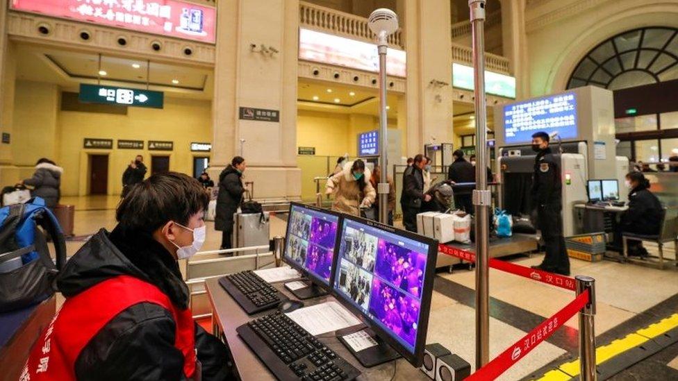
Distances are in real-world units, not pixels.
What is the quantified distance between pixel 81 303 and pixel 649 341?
133 inches

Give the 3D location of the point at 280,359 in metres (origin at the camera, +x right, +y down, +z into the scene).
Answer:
(-0.19, 0.55, 1.06)

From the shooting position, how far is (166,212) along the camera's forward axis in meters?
1.01

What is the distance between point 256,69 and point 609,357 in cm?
840

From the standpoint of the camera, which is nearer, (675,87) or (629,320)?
(629,320)

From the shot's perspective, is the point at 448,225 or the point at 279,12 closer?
the point at 448,225

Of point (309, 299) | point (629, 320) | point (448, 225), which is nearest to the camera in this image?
point (309, 299)

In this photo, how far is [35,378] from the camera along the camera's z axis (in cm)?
81

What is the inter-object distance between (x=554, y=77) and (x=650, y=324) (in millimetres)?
12411

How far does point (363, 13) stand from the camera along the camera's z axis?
13.7 meters

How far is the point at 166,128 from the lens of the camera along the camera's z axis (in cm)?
1466

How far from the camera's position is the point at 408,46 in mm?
10766

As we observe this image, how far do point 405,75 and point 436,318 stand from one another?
30.7 ft

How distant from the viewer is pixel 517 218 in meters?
5.62

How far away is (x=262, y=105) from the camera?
8.42 metres

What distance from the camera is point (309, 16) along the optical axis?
9.53 meters

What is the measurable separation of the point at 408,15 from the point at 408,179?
25.6ft

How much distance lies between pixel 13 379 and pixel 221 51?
7.93 metres

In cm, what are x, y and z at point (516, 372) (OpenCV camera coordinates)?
(113, 115, 208)

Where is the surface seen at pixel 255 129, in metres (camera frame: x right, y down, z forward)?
(-2.12, -1.55, 8.33)

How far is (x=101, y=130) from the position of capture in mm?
13805

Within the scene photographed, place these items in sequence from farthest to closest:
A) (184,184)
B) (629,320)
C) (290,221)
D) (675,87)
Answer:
(675,87) > (629,320) > (290,221) > (184,184)
